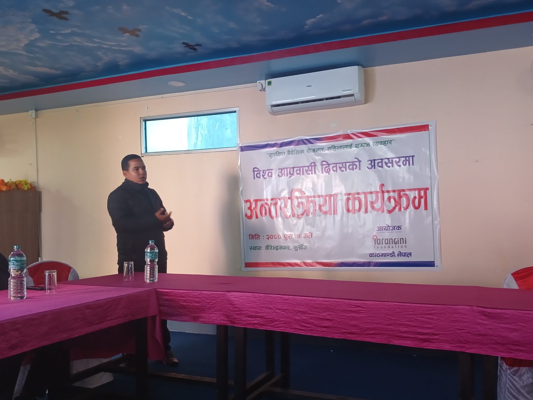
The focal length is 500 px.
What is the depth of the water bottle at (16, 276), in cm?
252.7
